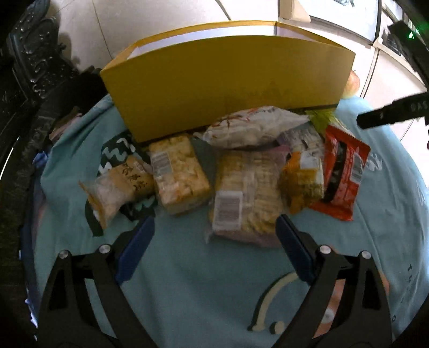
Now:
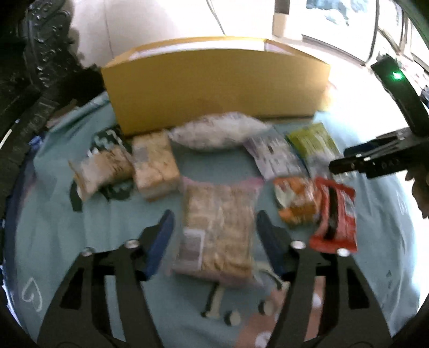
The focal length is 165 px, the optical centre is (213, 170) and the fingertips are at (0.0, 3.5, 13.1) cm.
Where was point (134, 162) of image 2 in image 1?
[154, 174]
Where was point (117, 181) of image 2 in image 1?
[138, 198]
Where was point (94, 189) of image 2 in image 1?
[114, 211]
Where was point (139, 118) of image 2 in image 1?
[154, 123]
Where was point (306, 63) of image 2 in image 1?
[328, 48]
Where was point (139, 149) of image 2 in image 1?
[158, 158]
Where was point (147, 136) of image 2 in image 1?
[165, 142]
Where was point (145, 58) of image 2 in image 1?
[149, 52]
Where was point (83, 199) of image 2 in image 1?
[102, 223]
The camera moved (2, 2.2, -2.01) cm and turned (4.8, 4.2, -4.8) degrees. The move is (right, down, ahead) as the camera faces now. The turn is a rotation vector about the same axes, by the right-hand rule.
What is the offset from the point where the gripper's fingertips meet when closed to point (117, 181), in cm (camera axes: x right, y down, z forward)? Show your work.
Same point in image 1: (138, 198)
Lens distortion: large, but it has little effect on this depth
Without the rotation = (138, 198) rotated by (-4.8, -4.2, 4.8) degrees = (119, 206)
Disparity in y = 206 − 181 = 25 px
Pixels from centre = 206 − 170 = 36 px
Depth = (focal length × move down − pixels from centre × move ahead) / disparity = (165 × 2.2 − 36 × (-2.01)) / 25 = (363 − (-72.36)) / 25 = 435.36 / 25 = 17.4 cm
Right of the camera ≈ -11.5 cm
Down from the camera ≈ 1.3 cm
From the fingertips = (right, down, depth) − fingertips = (-11.5, 1.3, 17.4) − (0.0, 3.5, 13.1) = (-11.5, -2.2, 4.3) cm
Between the fingers? no
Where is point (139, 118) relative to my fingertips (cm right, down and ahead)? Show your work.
Same point in image 1: (154, 123)
Lens distortion: too large to triangulate
Depth by eye ≈ 18.5 cm
Right of the camera ≈ -9.4 cm
Down from the camera ≈ -6.6 cm
From the fingertips = (right, down, depth) − fingertips = (-9.4, -6.6, 18.5) − (0.0, 3.5, 13.1) = (-9.4, -10.1, 5.4) cm
Between the fingers? no
